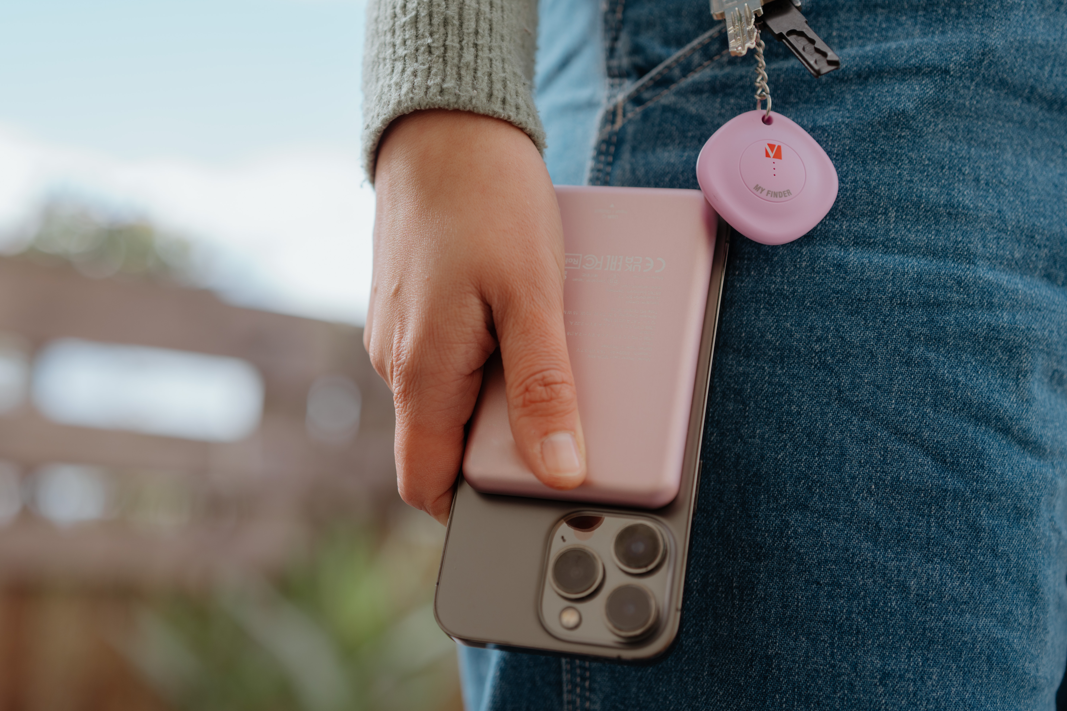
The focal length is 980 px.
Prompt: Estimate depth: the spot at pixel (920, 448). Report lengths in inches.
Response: 10.7 inches

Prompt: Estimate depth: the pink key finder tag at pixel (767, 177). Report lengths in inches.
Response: 11.1 inches

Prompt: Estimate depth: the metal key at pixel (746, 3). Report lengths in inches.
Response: 11.5 inches

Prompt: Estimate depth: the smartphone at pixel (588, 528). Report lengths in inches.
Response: 11.2 inches

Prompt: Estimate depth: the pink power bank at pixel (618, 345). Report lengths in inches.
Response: 11.7 inches

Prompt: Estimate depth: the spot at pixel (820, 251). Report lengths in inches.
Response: 11.2 inches

